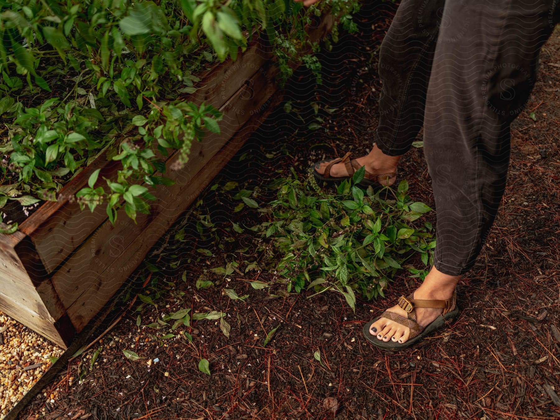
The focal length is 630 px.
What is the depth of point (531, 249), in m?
1.817
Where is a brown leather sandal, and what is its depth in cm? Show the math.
Location: (411, 320)
Edges: (366, 339), (455, 303)
Apparent span = √((455 - 366)² + (339 - 303)²) = 96 px
Physical span ≈ 25.2 cm
Distance = focal length · physical span / apparent span = 630 · 25.2 / 96 = 165.4 cm
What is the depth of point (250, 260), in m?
1.848
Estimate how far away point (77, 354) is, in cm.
166.7
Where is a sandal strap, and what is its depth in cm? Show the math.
Location: (425, 303)
Edges: (397, 304), (455, 303)
Apparent span = √((455 - 397)² + (304 - 303)²) = 58 px
Physical span ≈ 15.1 cm
Distance = focal length · physical span / apparent span = 630 · 15.1 / 58 = 164.0 cm
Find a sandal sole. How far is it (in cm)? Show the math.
Location: (413, 341)
Edges: (370, 342), (457, 315)
Apparent span = √((457 - 370)² + (342 - 315)²) = 91 px
Physical span ≈ 24.2 cm
Distance = focal length · physical span / apparent span = 630 · 24.2 / 91 = 167.5 cm
